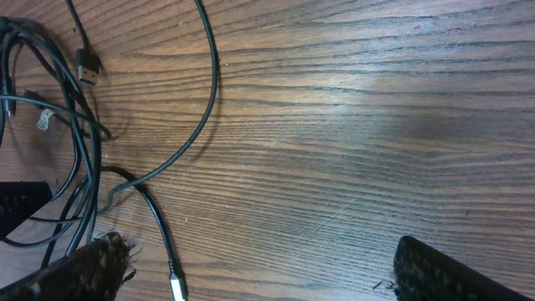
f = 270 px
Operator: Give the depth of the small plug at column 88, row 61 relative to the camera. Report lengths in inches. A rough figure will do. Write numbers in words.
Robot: Eight inches.
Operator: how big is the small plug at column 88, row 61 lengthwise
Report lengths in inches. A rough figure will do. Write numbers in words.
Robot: One inch.
